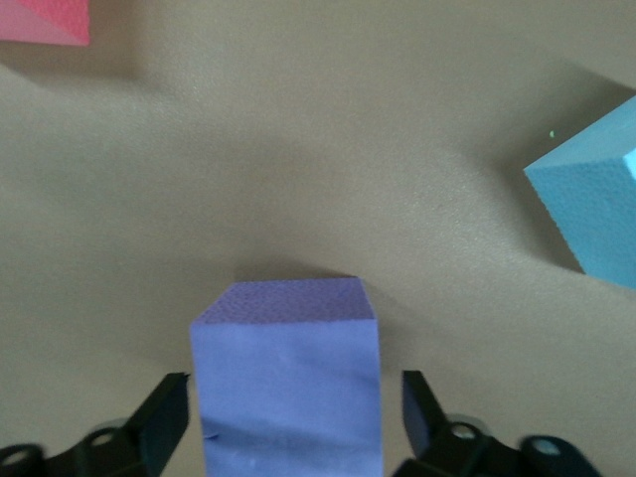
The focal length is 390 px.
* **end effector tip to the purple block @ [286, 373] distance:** 50mm.
